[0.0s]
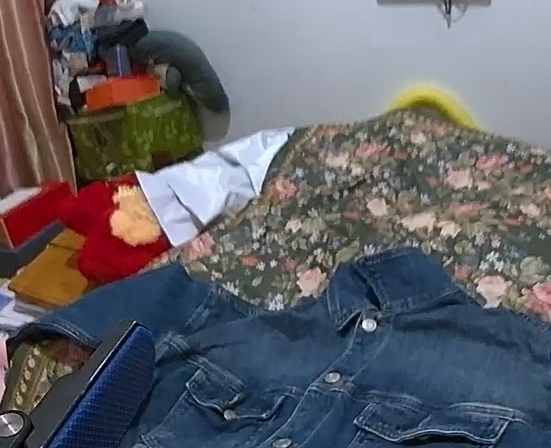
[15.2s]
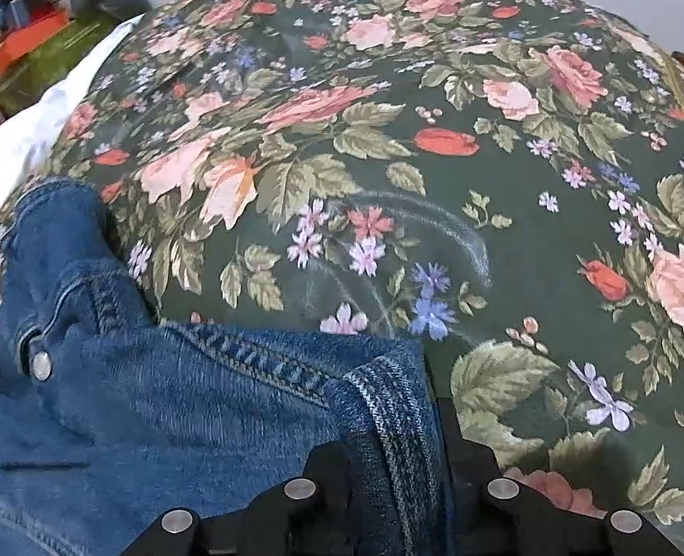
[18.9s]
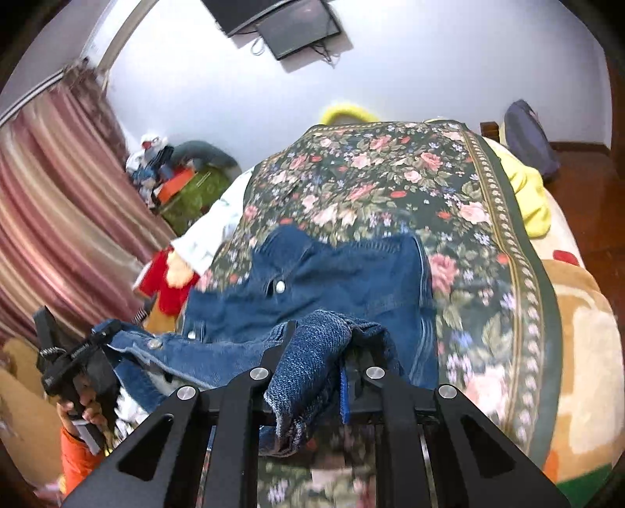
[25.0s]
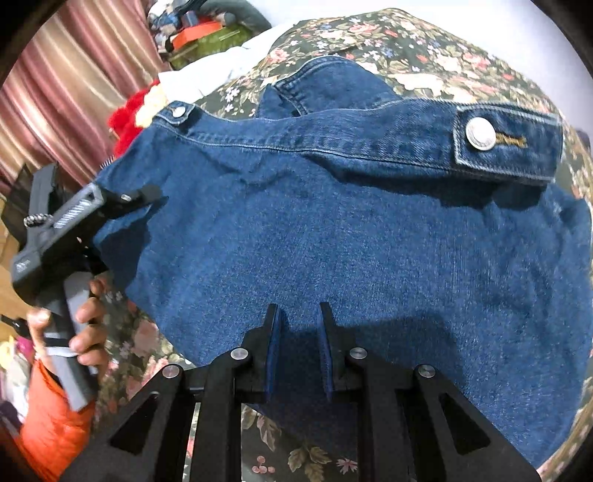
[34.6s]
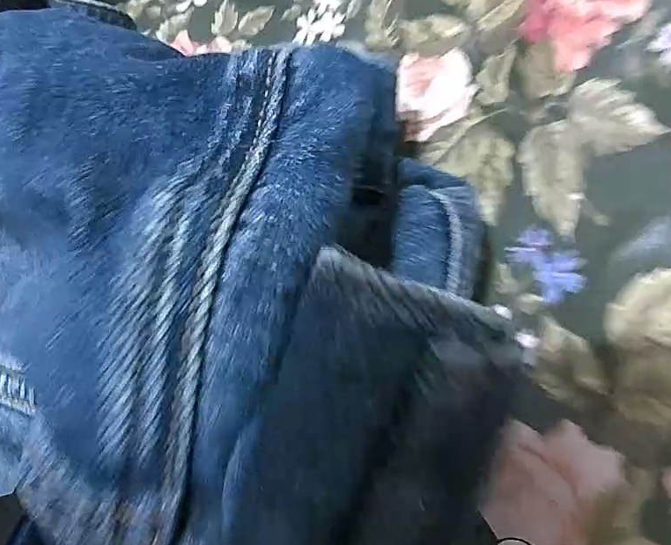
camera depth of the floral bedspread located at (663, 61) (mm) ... 128
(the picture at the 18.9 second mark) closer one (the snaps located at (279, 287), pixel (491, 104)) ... snaps located at (279, 287)
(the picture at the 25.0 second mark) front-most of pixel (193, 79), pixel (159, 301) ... pixel (159, 301)
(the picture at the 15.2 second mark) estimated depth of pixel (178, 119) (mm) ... 358
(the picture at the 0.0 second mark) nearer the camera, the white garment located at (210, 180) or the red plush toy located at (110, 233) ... red plush toy
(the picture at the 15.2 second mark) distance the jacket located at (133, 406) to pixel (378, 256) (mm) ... 101
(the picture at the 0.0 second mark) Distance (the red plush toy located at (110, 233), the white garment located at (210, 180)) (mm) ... 258
